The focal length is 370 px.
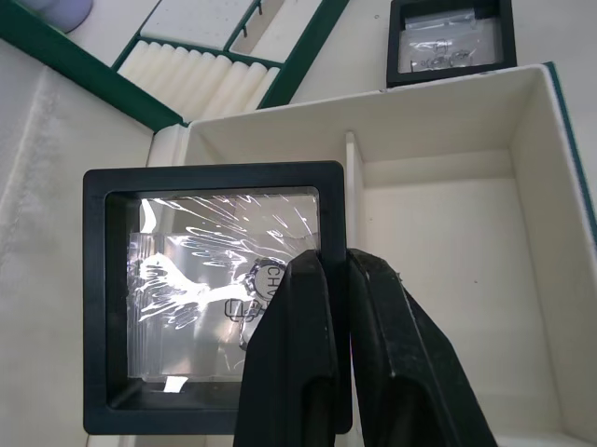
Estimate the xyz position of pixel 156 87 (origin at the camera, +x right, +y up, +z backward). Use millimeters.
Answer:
(-108, 103, -278)

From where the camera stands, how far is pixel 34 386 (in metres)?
0.131

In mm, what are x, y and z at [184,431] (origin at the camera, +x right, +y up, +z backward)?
(-28, -52, -91)

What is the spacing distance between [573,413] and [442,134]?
0.127m

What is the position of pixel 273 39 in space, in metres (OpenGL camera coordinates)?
(-0.018, 0.135, -0.269)

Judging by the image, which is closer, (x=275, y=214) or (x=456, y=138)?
(x=275, y=214)

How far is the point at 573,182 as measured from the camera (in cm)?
12.3

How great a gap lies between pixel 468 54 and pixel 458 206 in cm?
10.4

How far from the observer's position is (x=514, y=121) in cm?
16.8

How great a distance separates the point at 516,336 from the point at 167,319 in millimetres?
147

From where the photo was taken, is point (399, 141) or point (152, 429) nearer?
point (152, 429)

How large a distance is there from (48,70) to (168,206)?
0.339 feet

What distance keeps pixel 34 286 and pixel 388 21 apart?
0.259m

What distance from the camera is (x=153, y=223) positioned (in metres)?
0.104

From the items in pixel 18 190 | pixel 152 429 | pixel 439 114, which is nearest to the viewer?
pixel 152 429

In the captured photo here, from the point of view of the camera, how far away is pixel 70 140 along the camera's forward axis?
15.7 cm

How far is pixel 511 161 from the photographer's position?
0.615ft

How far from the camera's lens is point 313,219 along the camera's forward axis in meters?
0.102

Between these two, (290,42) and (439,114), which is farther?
(290,42)

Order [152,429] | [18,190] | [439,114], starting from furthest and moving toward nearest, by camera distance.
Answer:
[439,114]
[18,190]
[152,429]

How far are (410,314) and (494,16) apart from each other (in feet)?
0.766

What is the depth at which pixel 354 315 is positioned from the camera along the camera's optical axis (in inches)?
3.33

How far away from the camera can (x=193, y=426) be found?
9.1 cm
